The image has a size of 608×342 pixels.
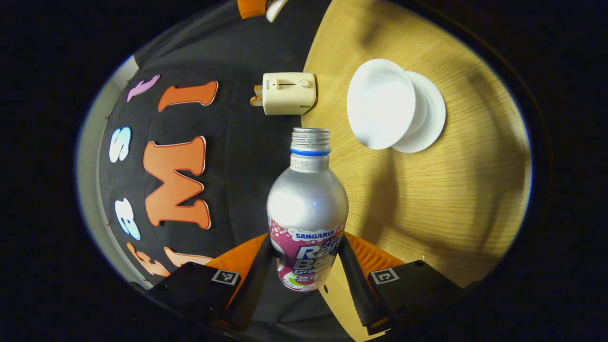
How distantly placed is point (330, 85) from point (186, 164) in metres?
0.514

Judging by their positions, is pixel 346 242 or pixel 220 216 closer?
pixel 346 242

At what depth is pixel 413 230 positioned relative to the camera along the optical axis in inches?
4.54

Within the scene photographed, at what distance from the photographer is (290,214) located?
8.7 cm

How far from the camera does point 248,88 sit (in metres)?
0.433

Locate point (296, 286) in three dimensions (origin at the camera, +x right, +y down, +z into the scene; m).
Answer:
(-0.007, 0.131, 0.114)

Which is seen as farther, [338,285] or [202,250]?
[202,250]

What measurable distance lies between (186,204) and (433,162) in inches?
23.90

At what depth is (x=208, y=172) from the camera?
0.439 meters

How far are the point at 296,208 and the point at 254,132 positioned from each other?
1.602ft

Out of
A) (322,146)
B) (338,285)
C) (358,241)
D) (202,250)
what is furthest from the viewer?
(202,250)

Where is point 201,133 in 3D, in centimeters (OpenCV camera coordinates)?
(-37.0, -16.5, 44.6)

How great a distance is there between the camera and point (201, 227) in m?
0.404

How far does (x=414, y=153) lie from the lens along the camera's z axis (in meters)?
0.117

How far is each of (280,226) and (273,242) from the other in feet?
0.093

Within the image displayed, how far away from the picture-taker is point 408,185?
5.03 inches

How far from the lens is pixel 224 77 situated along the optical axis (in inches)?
15.42

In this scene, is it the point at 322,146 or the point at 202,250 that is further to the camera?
the point at 202,250

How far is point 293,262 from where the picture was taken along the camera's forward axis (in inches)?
3.86

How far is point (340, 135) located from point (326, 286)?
21.04 inches

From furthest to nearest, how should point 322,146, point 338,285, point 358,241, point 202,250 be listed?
point 202,250 → point 338,285 → point 358,241 → point 322,146

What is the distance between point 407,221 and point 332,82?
12.96 inches

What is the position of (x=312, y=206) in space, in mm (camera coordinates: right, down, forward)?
(5, 22, 86)
